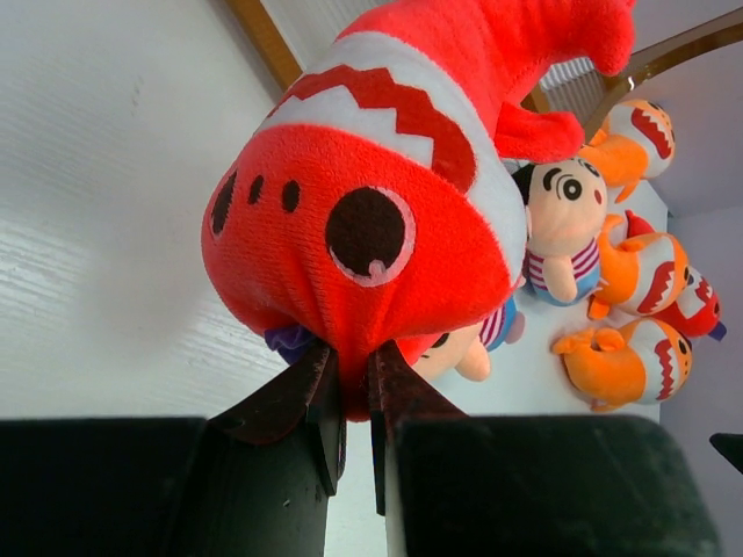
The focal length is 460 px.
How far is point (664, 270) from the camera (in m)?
0.603
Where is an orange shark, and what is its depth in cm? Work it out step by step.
Location: (639, 362)
Edges: (617, 329), (633, 402)
Size in the image = √((633 − 617)² + (402 − 329)²) = 75 px
Actual size ≈ 9.3 cm
Depth = focal length × actual size / size in the image = 460 × 9.3 / 75 = 57.0 cm
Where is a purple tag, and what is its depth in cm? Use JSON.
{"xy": [290, 341], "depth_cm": 13.0}
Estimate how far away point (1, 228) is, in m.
0.223
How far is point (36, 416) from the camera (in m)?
0.226
